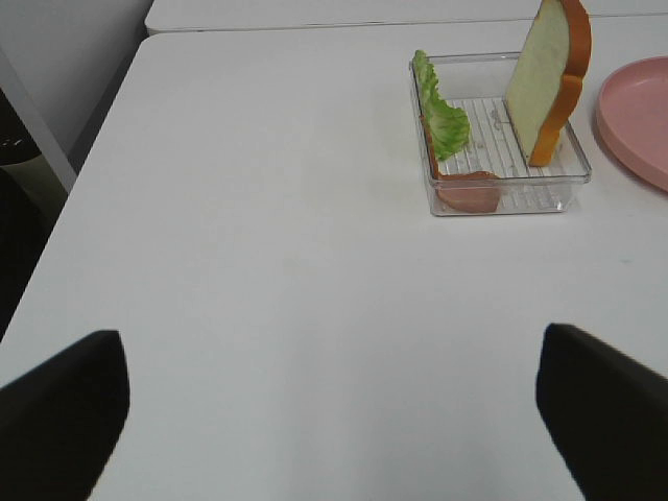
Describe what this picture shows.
A clear container holding a slice of bread, a lettuce leaf and other sandwich fillings sits on a white table beside a pink plate, with two dark gripper fingertips in the foreground.
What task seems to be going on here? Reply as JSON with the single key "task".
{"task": "making a sandwich"}
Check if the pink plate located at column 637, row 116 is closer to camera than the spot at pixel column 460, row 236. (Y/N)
N.
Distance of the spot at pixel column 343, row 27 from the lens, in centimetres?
68.6 centimeters.
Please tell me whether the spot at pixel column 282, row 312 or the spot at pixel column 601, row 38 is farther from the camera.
The spot at pixel column 601, row 38.
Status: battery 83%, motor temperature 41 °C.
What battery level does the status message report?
The battery level is 83%.
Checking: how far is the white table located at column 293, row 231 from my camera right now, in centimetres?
46.3 centimeters.
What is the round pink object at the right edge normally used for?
Serving or holding food
